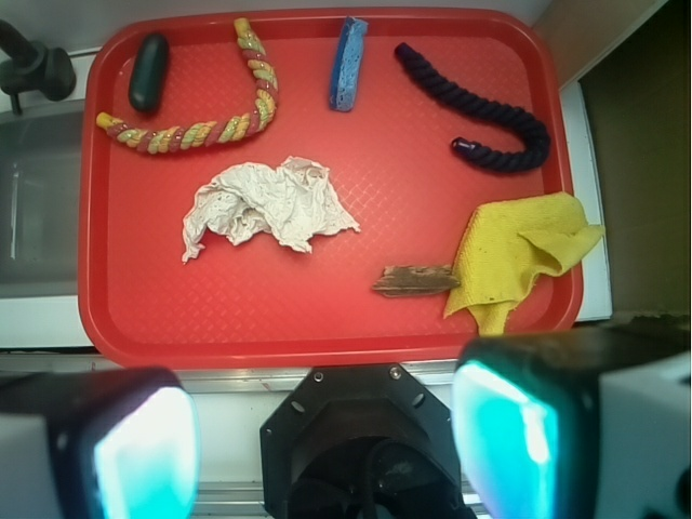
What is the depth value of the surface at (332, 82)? Maybe 32.4 cm.
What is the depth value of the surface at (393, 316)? Maybe 31.5 cm.
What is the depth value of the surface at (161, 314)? Maybe 31.2 cm.
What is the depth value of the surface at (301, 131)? Maybe 32.6 cm.
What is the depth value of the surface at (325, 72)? Maybe 33.1 cm.
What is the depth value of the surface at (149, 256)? Maybe 31.6 cm.
